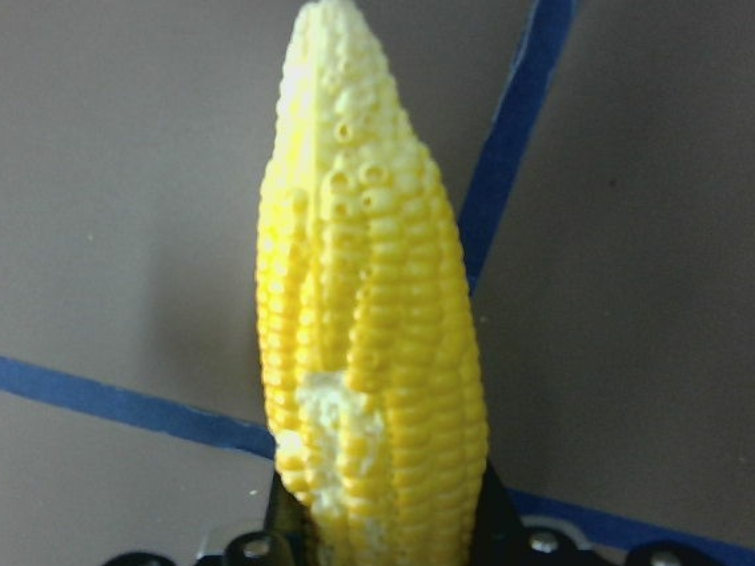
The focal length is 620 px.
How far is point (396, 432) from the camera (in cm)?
11.5
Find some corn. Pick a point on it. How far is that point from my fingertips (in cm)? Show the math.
Where the fingertips would meet: pixel (380, 490), depth ≈ 16.0 cm
Corn: pixel (372, 369), depth ≈ 11.3 cm
Forward = object depth - fingertip depth = 11.3 - 16.0 = -4.7 cm
Right of the fingertips ≈ -0.5 cm
Down from the fingertips ≈ -3.9 cm
Total distance = √(forward² + right² + down²) = √((-4.7)² + (-0.5)² + (-3.9)²) = 6.1 cm
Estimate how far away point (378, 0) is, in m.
0.143
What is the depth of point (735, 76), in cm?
14.6
